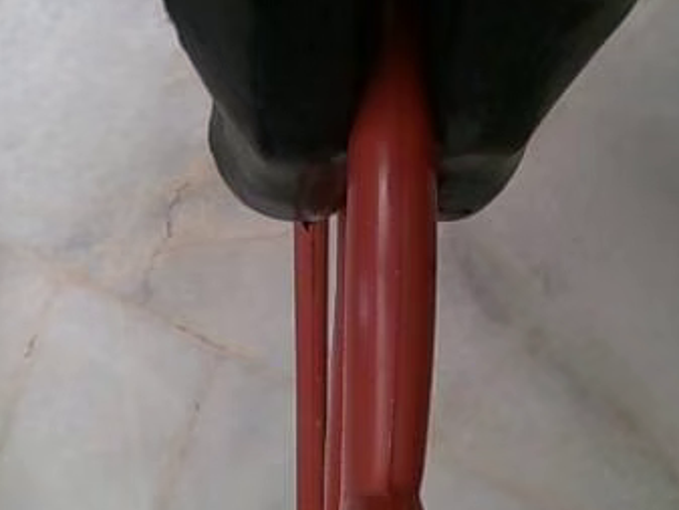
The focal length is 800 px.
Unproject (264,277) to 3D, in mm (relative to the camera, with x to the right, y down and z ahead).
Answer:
(-59, 18, 636)

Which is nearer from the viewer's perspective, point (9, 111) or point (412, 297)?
point (412, 297)

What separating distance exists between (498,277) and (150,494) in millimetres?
331

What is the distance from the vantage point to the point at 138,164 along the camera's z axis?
2.089 feet

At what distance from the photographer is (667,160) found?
2.035ft

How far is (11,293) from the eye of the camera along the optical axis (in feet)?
2.115

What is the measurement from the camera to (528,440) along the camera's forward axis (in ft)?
2.073

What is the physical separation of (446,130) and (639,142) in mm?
596

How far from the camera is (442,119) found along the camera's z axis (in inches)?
2.80

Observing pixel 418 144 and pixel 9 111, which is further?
pixel 9 111

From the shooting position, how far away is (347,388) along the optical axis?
0.069m

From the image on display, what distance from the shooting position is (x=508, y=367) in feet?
2.065

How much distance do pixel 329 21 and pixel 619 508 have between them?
2.144 feet

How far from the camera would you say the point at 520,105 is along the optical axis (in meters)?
0.071

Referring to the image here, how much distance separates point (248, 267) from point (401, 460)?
57.6cm

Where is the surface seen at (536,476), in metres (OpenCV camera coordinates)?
(0.157, 0.177, 0.633)
